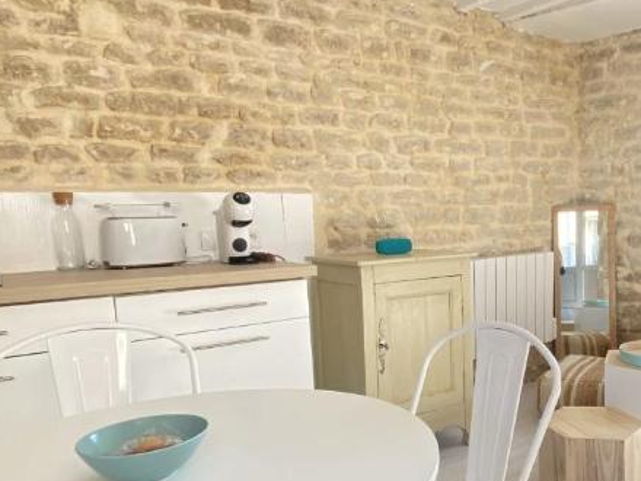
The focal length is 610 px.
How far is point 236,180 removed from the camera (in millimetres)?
3221

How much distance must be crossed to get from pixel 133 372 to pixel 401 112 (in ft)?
6.86

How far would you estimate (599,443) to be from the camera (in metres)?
2.11

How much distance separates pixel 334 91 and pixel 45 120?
1.32 metres

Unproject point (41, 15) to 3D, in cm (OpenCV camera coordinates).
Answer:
(-104, -88, 291)

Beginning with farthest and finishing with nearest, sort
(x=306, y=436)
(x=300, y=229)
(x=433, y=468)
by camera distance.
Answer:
(x=300, y=229) > (x=306, y=436) > (x=433, y=468)

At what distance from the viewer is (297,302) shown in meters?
2.68

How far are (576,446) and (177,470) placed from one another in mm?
1670

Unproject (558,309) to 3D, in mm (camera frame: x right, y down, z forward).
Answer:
(1738, 503, 4137)

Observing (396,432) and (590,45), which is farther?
(590,45)

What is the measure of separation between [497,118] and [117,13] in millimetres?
2248

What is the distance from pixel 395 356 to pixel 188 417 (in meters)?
1.76

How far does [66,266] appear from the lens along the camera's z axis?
289 centimetres

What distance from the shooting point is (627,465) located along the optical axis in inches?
82.2

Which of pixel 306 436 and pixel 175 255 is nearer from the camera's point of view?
pixel 306 436

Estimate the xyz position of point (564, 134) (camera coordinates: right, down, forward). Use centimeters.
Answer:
(184, -80, 435)

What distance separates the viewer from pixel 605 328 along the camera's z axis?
407cm

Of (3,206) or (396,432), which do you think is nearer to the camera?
(396,432)

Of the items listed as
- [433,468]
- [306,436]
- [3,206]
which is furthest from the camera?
[3,206]

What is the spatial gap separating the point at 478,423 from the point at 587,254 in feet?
10.5

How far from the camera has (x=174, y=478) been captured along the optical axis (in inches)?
43.2

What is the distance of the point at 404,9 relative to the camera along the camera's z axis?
365cm

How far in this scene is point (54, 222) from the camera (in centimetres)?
289
